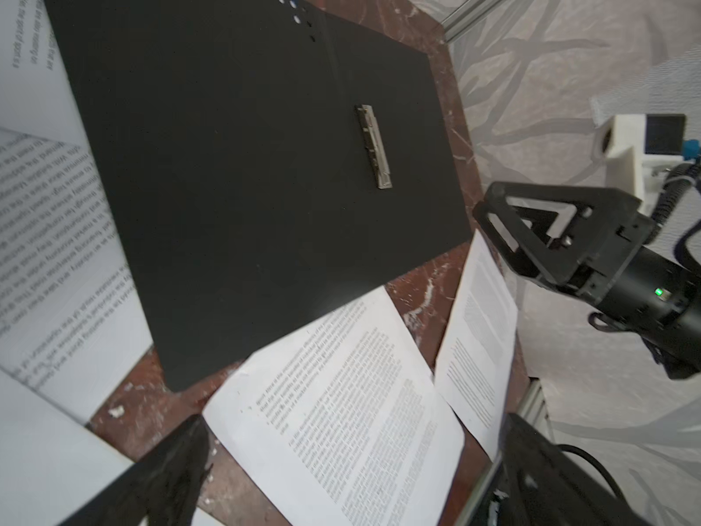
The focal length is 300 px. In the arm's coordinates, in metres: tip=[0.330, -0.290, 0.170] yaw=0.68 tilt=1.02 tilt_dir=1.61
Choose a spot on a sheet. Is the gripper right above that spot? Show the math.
Sheet: at (332, 419)
Going straight down, the gripper lands at: (192, 392)
Offset right in the picture ≈ 0.122 m
Offset up in the picture ≈ -0.030 m
Picture right, in the arm's axes = (cos(yaw), sin(yaw)) = (cos(0.68), sin(0.68)) = (0.778, 0.629)
Picture up, in the arm's axes = (-sin(yaw), cos(yaw)) = (-0.629, 0.778)
Move = offset right × picture right + offset up × picture up = 0.122 × (0.778, 0.629) + (-0.030) × (-0.629, 0.778) = (0.114, 0.053) m
Target = tip + move = (0.330, -0.290) + (0.114, 0.053) = (0.444, -0.237) m
Length of the move = √(0.114² + 0.053²) = 0.126 m
Lined up (within 0.02 m)? 0.126 ≥ 0.02, so no
